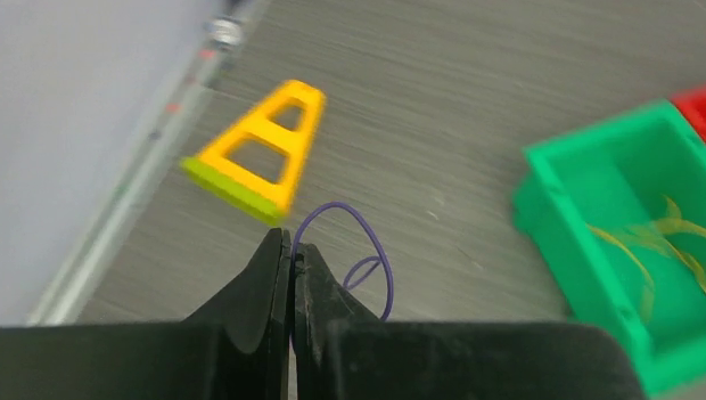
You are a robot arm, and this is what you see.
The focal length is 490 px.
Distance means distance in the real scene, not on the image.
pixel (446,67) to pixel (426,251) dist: 19.0 cm
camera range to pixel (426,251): 42.0 cm
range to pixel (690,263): 40.6 cm
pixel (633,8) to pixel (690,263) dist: 27.1 cm
